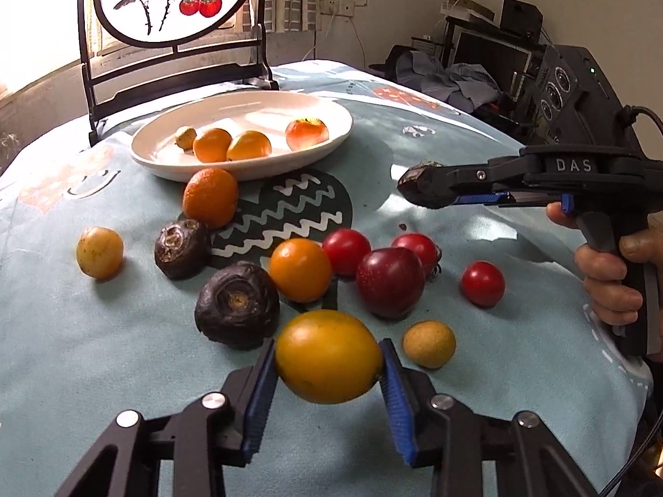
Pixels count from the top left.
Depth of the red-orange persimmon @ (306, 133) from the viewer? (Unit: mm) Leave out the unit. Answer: 265
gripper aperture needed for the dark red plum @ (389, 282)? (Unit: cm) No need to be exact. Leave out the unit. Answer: 4
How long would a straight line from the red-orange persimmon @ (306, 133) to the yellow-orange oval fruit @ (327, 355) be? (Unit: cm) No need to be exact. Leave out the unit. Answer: 23
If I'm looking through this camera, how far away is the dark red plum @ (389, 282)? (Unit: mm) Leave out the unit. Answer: 152
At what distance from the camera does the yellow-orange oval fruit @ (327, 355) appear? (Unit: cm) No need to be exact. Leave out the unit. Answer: 10
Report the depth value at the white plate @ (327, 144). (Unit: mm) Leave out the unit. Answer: 247
